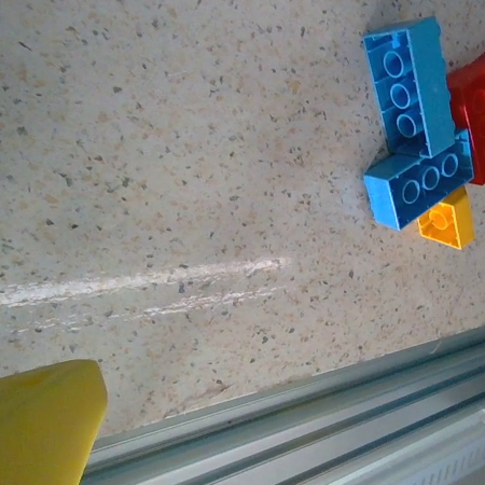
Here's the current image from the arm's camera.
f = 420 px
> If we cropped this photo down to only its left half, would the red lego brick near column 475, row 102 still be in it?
no
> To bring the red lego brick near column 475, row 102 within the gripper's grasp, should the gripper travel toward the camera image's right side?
yes
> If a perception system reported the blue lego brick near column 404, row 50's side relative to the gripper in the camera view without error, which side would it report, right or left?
right
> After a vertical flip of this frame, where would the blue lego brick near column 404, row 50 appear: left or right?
right
